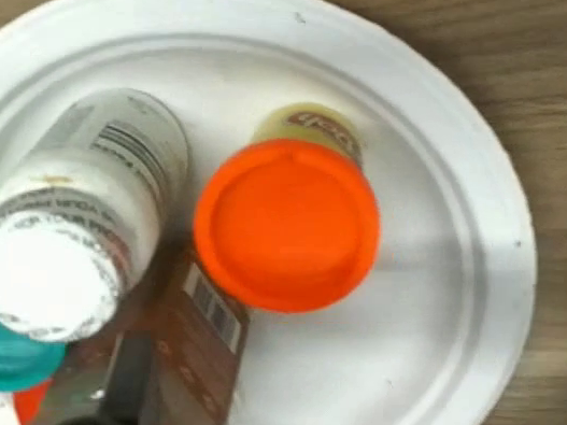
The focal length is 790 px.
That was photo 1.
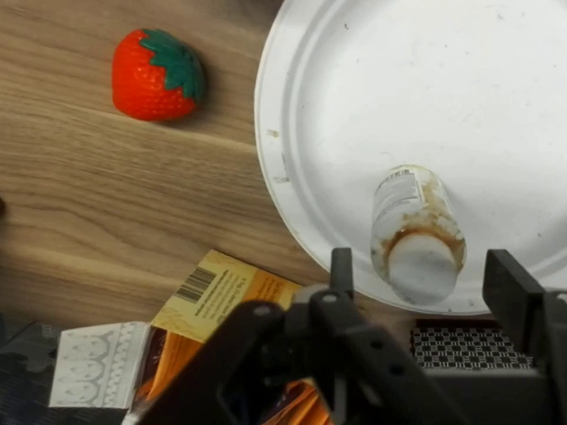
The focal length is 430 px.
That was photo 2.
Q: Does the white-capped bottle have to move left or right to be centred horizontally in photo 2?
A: left
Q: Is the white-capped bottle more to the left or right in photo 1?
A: left
